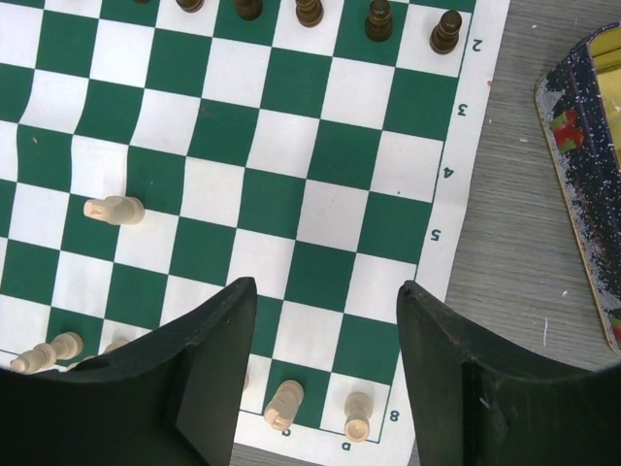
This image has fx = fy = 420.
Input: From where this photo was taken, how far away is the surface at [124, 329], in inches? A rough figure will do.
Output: 11 inches.
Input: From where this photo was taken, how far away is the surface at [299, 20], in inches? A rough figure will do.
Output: 10 inches.
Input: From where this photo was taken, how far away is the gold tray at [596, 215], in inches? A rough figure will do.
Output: 8 inches.
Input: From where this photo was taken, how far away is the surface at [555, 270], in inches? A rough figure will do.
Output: 9 inches.
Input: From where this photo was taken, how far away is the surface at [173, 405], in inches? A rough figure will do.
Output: 3 inches.
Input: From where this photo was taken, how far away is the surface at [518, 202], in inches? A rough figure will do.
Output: 9 inches.
